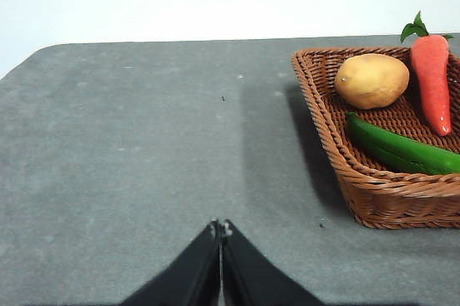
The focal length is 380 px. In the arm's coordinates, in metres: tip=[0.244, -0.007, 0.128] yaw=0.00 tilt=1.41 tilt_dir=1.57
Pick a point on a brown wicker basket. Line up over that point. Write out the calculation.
Brown wicker basket: pixel (383, 197)
Spot straight below the gripper: below the picture
Offset right in the picture ≈ 0.106 m
Offset up in the picture ≈ 0.112 m
Picture right, in the arm's axes = (cos(yaw), sin(yaw)) = (cos(0.00), sin(0.00)) = (1.000, 0.000)
Picture up, in the arm's axes = (-sin(yaw), cos(yaw)) = (0.000, 1.000)
Move = offset right × picture right + offset up × picture up = 0.106 × (1.000, 0.000) + 0.112 × (0.000, 1.000) = (0.106, 0.112) m
Target = tip + move = (0.244, -0.007) + (0.106, 0.112) = (0.350, 0.105) m
Length of the move = √(0.106² + 0.112²) = 0.154 m
Lined up already (within 0.02 m)? 0.154 ≥ 0.02, so no
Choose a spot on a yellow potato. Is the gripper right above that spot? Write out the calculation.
Yellow potato: pixel (369, 80)
Spot straight below the gripper: below the picture
Offset right in the picture ≈ 0.157 m
Offset up in the picture ≈ 0.299 m
Picture right, in the arm's axes = (cos(yaw), sin(yaw)) = (cos(0.00), sin(0.00)) = (1.000, 0.000)
Picture up, in the arm's axes = (-sin(yaw), cos(yaw)) = (0.000, 1.000)
Move = offset right × picture right + offset up × picture up = 0.157 × (1.000, 0.000) + 0.299 × (0.000, 1.000) = (0.157, 0.299) m
Target = tip + move = (0.244, -0.007) + (0.157, 0.299) = (0.401, 0.292) m
Length of the move = √(0.157² + 0.299²) = 0.338 m
Lined up (within 0.02 m)? 0.338 ≥ 0.02, so no
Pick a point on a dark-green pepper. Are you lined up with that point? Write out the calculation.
Dark-green pepper: pixel (405, 155)
Spot straight below the gripper: below the picture
Offset right in the picture ≈ 0.154 m
Offset up in the picture ≈ 0.187 m
Picture right, in the arm's axes = (cos(yaw), sin(yaw)) = (cos(0.00), sin(0.00)) = (1.000, 0.000)
Picture up, in the arm's axes = (-sin(yaw), cos(yaw)) = (0.000, 1.000)
Move = offset right × picture right + offset up × picture up = 0.154 × (1.000, 0.000) + 0.187 × (0.000, 1.000) = (0.154, 0.187) m
Target = tip + move = (0.244, -0.007) + (0.154, 0.187) = (0.398, 0.180) m
Length of the move = √(0.154² + 0.187²) = 0.242 m
Lined up (within 0.02 m)? 0.242 ≥ 0.02, so no
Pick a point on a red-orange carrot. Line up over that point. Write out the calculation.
Red-orange carrot: pixel (428, 54)
Spot straight below the gripper: below the picture
Offset right in the picture ≈ 0.234 m
Offset up in the picture ≈ 0.338 m
Picture right, in the arm's axes = (cos(yaw), sin(yaw)) = (cos(0.00), sin(0.00)) = (1.000, 0.000)
Picture up, in the arm's axes = (-sin(yaw), cos(yaw)) = (0.000, 1.000)
Move = offset right × picture right + offset up × picture up = 0.234 × (1.000, 0.000) + 0.338 × (0.000, 1.000) = (0.234, 0.338) m
Target = tip + move = (0.244, -0.007) + (0.234, 0.338) = (0.478, 0.331) m
Length of the move = √(0.234² + 0.338²) = 0.411 m
Lined up already (within 0.02 m)? 0.411 ≥ 0.02, so no
